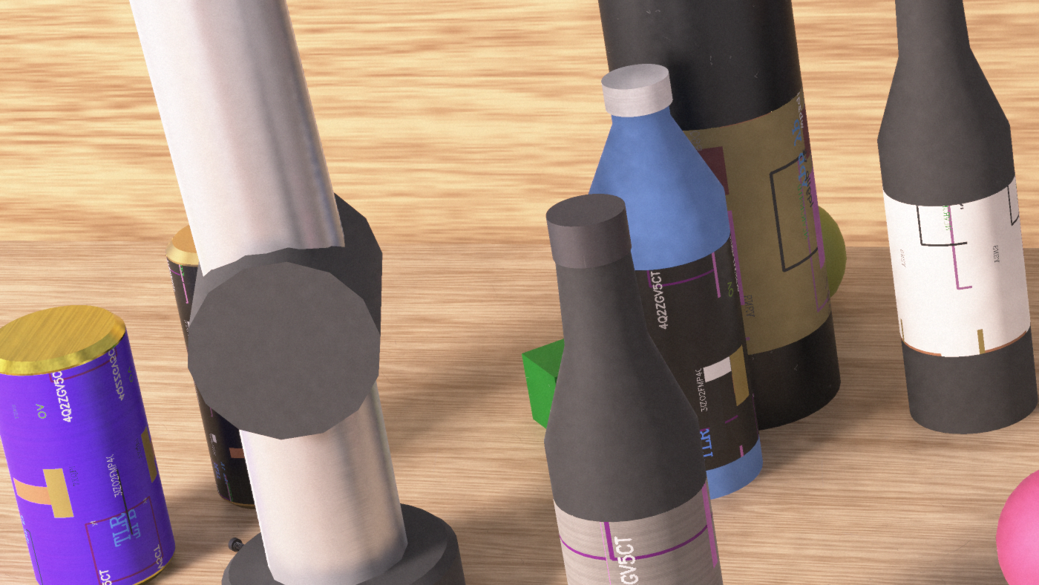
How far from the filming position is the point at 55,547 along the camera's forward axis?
1475 millimetres

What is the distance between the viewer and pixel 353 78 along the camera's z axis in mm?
2020

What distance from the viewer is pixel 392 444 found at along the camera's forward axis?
158.5 centimetres

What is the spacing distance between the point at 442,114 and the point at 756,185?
54.6cm

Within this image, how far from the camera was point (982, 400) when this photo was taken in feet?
4.898

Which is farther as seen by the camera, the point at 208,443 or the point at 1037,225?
the point at 1037,225

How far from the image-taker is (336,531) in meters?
1.376

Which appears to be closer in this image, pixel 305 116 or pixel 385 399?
pixel 305 116

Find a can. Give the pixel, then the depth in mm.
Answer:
(81, 450), 1452 mm

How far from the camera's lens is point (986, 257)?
4.810ft

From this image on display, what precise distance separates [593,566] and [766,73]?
0.318m

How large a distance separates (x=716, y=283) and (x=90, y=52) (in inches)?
29.36

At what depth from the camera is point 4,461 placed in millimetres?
1637

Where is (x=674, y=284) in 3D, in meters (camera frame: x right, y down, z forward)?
(0.068, -0.003, 1.438)

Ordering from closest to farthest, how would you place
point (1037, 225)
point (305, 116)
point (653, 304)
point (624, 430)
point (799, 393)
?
point (624, 430)
point (305, 116)
point (653, 304)
point (799, 393)
point (1037, 225)

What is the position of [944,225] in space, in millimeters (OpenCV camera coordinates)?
(190, -30, 1458)

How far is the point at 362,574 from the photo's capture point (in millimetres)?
1387

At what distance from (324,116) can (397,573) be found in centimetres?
69.3
